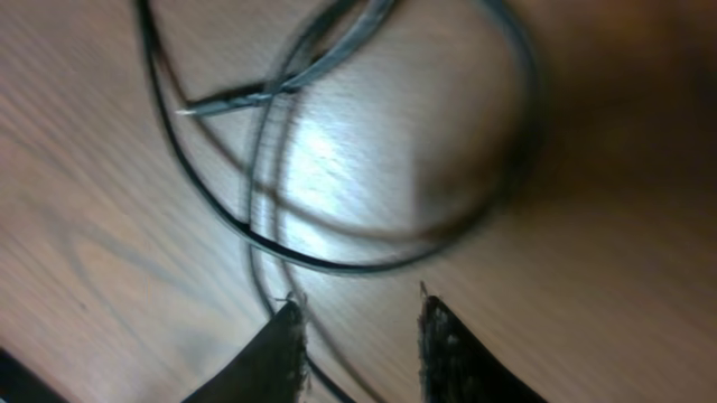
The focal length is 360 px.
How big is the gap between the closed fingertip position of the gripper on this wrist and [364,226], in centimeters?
4.7

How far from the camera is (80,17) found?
0.449 feet

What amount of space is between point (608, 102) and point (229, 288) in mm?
161

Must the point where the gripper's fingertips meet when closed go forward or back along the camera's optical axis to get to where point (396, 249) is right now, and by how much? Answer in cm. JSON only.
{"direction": "forward", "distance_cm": 3.9}

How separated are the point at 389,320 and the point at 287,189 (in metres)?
0.067

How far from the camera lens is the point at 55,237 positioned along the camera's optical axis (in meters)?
0.195

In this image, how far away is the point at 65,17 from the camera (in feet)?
0.457

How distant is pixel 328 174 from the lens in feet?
0.428

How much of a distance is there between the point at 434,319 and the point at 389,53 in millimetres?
76

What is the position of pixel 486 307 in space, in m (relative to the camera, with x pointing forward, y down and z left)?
(0.132, 0.039, -0.048)

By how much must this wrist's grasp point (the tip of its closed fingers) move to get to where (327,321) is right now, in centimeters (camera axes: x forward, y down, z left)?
(6.3, 1.8, 1.2)

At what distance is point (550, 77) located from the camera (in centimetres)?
9.9

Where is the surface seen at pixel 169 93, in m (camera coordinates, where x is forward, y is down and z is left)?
(0.138, -0.041, 0.071)

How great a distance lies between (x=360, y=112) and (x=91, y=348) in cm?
23.6

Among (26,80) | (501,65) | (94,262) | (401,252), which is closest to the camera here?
(501,65)

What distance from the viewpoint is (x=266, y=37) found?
118 millimetres

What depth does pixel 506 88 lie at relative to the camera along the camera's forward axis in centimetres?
10.3

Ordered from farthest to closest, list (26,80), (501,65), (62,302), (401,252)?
1. (62,302)
2. (26,80)
3. (401,252)
4. (501,65)

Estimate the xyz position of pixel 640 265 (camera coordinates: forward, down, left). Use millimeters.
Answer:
(110, 20, -87)

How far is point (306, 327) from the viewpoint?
0.163 m

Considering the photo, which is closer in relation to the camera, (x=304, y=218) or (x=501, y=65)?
(x=501, y=65)

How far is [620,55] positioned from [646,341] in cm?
9.2

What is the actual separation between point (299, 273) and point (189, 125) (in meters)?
0.073

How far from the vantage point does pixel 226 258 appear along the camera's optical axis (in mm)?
162

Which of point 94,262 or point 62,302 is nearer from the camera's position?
point 94,262

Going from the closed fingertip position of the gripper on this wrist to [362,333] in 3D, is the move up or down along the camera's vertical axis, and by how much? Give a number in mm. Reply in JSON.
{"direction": "down", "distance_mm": 22}

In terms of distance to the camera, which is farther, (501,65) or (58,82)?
(58,82)
